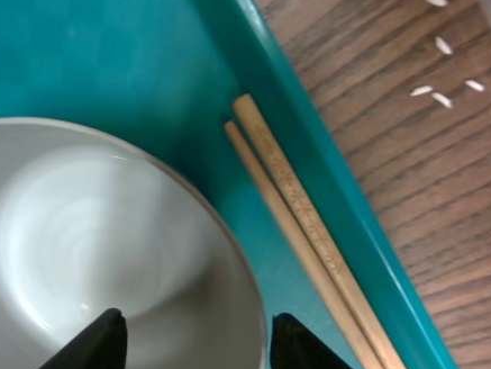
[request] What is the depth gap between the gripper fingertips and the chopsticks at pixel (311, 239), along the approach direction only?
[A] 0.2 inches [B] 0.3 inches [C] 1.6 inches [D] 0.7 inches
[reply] C
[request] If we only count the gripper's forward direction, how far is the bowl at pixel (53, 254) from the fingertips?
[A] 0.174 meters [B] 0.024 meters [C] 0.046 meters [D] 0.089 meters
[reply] C
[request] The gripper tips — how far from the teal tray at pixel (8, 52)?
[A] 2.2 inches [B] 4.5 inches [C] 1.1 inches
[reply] B
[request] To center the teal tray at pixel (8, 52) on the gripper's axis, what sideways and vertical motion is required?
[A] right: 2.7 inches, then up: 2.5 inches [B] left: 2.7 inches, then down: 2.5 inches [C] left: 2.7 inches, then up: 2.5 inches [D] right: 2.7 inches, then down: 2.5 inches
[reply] C
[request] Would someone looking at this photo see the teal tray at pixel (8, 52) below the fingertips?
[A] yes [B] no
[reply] B
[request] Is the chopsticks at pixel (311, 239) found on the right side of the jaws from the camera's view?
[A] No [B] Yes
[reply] B
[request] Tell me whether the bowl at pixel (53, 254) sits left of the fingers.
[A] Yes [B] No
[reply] A
